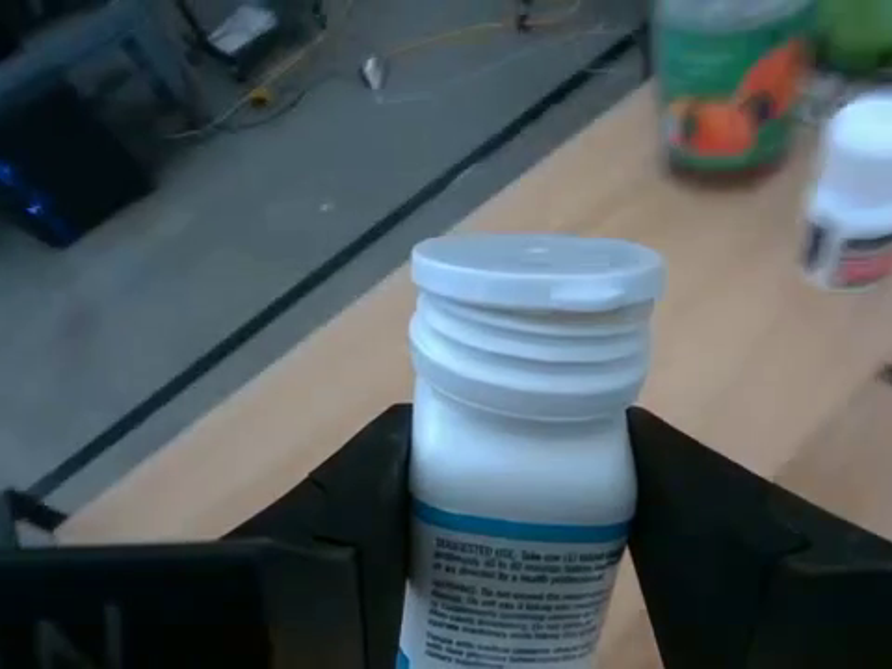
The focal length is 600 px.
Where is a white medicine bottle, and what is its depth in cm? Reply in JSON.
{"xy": [524, 430], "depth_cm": 8.5}
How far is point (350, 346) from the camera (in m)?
0.293
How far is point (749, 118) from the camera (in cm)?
25.1
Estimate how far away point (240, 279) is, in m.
1.603
